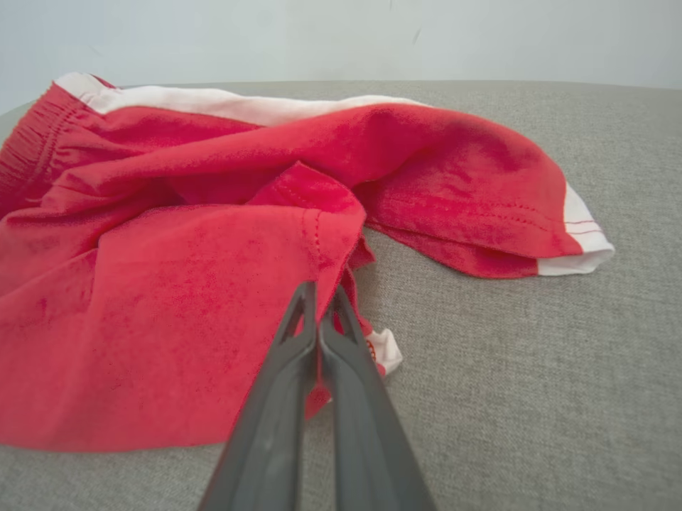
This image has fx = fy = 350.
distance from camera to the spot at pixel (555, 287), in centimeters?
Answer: 14.1
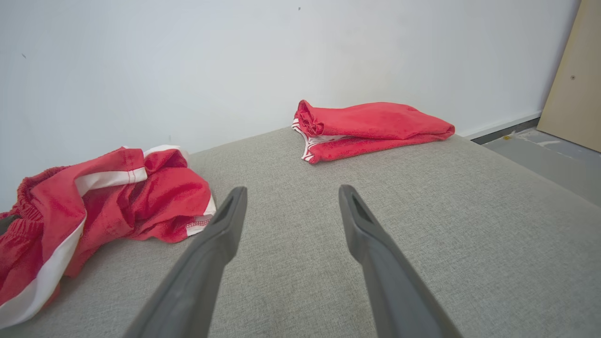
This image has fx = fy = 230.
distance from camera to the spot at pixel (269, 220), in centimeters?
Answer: 23.4
